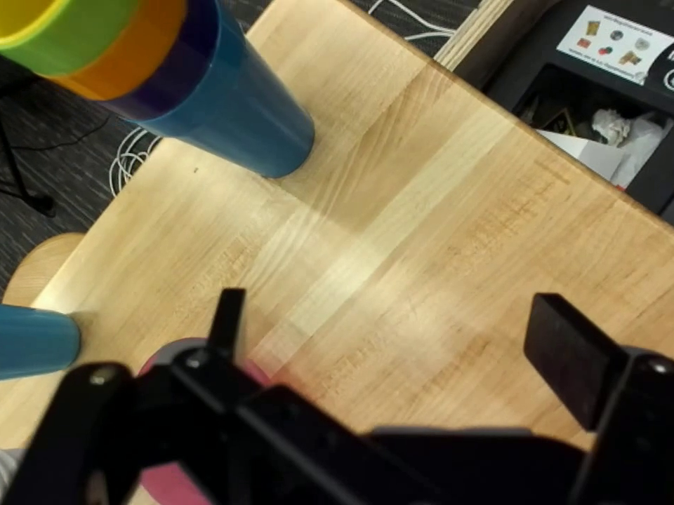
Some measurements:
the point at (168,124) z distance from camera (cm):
27.2
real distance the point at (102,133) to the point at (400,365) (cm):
185.3
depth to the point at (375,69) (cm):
40.0
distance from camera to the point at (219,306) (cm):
14.0
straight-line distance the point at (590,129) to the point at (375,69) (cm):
50.0
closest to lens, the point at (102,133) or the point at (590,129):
point at (590,129)
